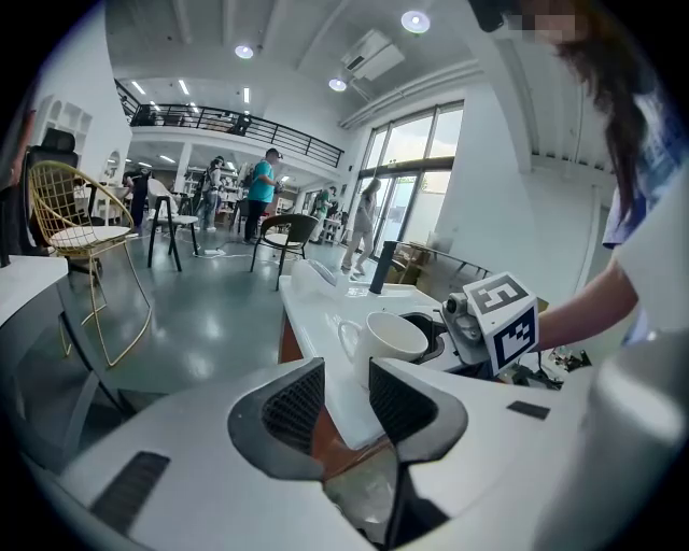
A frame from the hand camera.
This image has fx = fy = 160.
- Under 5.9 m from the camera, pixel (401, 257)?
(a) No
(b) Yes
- (b)
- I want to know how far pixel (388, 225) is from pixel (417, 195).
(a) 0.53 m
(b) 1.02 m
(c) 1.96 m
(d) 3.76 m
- (b)
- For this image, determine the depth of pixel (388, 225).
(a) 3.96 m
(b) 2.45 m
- (a)
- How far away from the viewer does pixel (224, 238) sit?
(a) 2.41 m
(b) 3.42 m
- (a)
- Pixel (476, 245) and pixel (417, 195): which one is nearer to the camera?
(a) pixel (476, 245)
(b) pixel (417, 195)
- (a)
